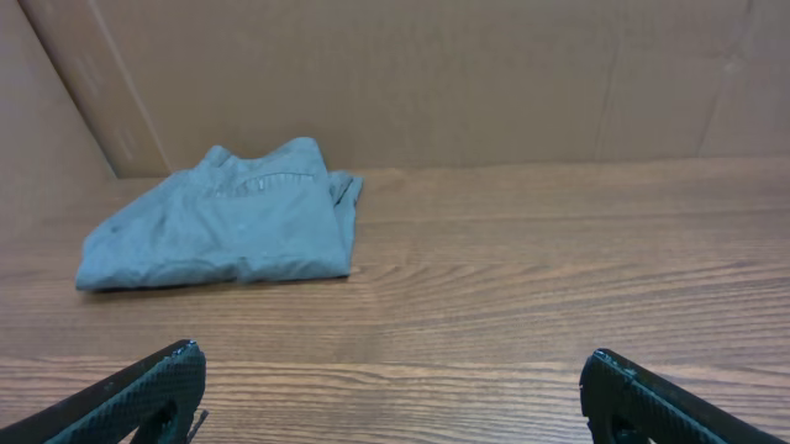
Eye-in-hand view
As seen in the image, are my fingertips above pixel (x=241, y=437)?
yes

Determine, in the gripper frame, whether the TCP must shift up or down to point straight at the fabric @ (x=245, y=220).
down

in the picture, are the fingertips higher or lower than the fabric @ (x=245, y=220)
lower

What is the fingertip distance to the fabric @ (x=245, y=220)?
15.1 inches

